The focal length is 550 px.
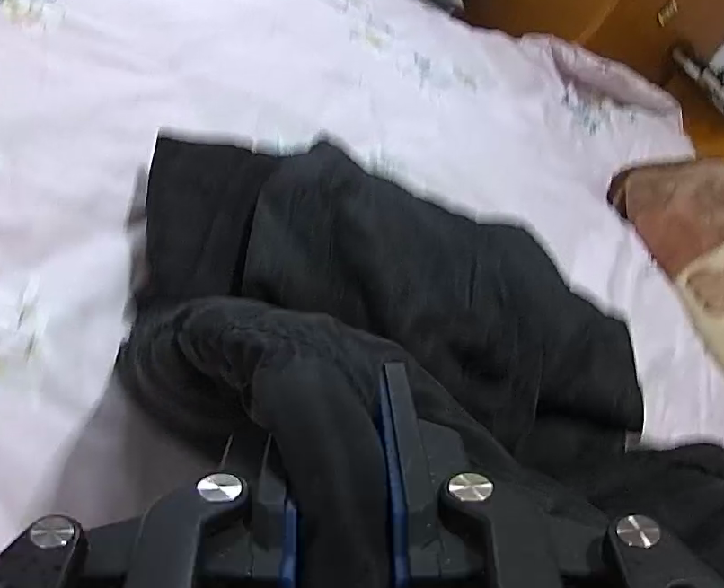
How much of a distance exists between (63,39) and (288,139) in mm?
250

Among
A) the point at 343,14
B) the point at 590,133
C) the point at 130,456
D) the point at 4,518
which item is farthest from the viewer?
the point at 590,133

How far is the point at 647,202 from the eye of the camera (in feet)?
3.230

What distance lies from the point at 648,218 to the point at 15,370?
1047mm

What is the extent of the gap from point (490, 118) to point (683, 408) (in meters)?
0.582

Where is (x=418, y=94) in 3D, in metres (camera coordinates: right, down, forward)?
(0.089, -0.307, 0.818)

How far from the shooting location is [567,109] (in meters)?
1.256

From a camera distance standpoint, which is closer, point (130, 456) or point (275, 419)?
point (275, 419)

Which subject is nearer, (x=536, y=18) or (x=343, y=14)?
(x=343, y=14)

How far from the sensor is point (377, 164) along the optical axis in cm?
60.9

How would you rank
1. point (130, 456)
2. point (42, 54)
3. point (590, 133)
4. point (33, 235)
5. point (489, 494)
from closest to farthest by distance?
point (489, 494) → point (130, 456) → point (33, 235) → point (42, 54) → point (590, 133)

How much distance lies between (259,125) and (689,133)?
150.5 centimetres

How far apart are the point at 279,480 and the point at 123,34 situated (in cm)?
53.8

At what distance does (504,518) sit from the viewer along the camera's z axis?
2.95 inches

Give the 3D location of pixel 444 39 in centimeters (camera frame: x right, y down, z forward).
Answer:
(18.9, -56.3, 113.7)

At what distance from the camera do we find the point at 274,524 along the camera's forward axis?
0.081 meters

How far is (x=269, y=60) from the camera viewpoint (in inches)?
24.50

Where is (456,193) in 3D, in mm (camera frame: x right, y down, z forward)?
(119, -124, 676)

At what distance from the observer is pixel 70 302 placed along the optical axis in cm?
30.0

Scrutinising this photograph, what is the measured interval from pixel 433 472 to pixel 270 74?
0.595 m

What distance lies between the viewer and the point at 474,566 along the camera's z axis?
0.072 meters

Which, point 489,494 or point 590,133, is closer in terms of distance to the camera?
point 489,494

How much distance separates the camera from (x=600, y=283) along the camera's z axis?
0.741 metres
